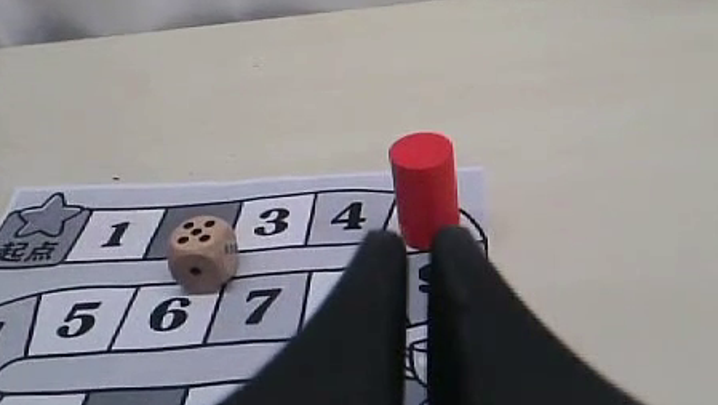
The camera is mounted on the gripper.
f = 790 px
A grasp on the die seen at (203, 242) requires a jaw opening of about 3 centimeters.
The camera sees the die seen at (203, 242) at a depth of 41 centimeters.
